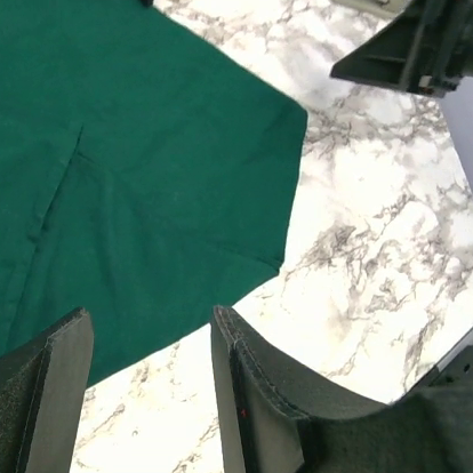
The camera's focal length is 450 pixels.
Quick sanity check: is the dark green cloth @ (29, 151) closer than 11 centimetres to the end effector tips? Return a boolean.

False

